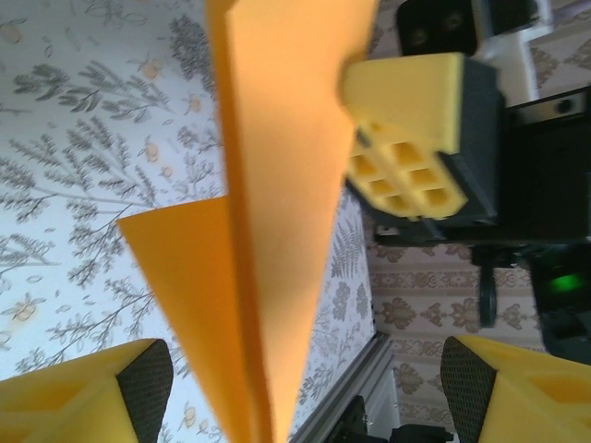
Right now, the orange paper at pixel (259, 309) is 0.7 in from the gripper tips.
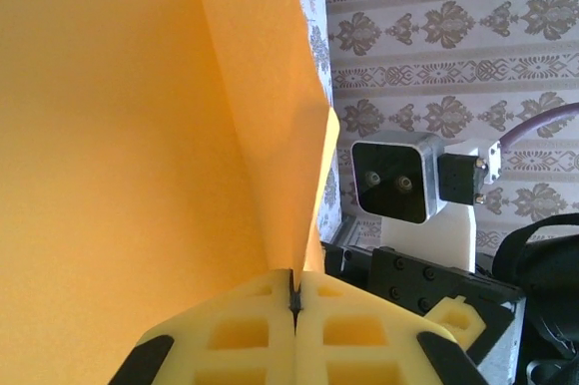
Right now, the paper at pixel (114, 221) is 4.1 in from the gripper tips.
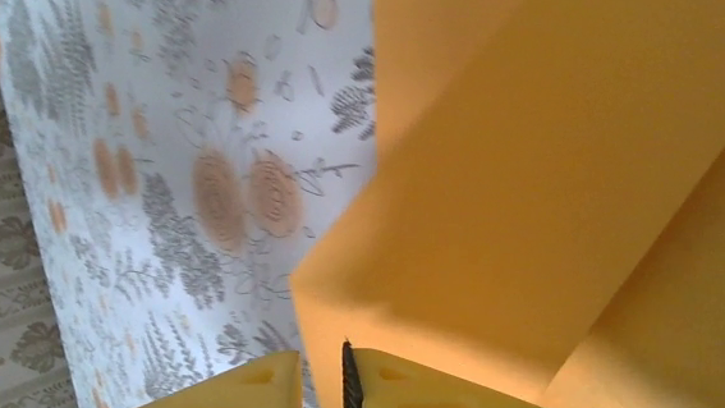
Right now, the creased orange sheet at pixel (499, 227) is 1.7 in from the gripper tips.
